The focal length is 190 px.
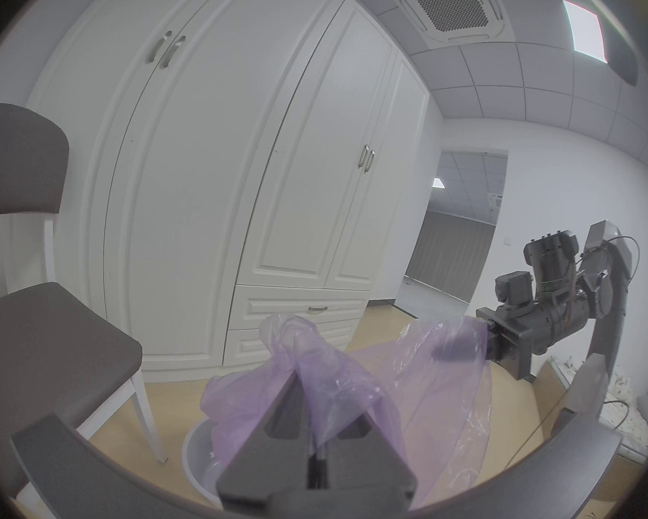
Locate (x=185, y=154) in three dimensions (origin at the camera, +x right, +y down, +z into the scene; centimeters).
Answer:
(-34.9, -27.3, 38.5)

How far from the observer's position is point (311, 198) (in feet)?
2.202

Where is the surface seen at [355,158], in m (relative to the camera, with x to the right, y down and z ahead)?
(0.132, -0.416, 0.737)

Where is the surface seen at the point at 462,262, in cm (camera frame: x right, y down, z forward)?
(451.0, 7.0, 548.6)

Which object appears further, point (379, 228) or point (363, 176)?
point (379, 228)

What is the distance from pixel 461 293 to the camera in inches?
211.24

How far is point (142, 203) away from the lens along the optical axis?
353 mm

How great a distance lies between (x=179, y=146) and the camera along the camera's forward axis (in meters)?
0.368

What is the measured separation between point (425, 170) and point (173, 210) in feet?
8.818

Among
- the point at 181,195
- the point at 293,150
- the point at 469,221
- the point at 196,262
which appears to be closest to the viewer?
the point at 181,195

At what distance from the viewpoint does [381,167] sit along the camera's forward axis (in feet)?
2.789

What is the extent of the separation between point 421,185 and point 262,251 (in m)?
2.348

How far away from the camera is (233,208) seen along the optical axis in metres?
0.515

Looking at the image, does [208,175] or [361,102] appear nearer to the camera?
[208,175]

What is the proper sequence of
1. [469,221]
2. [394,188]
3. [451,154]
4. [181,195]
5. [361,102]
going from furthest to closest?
[469,221], [451,154], [394,188], [361,102], [181,195]

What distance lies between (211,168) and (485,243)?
717.6 cm

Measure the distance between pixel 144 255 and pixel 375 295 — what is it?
2232 millimetres

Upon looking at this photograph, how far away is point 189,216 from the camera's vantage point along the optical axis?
0.443 m

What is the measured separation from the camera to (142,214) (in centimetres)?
36.0

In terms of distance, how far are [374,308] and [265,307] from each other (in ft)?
6.123

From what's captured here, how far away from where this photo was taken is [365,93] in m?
0.655

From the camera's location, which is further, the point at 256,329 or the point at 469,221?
the point at 469,221

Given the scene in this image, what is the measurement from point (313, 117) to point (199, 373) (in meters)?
1.032
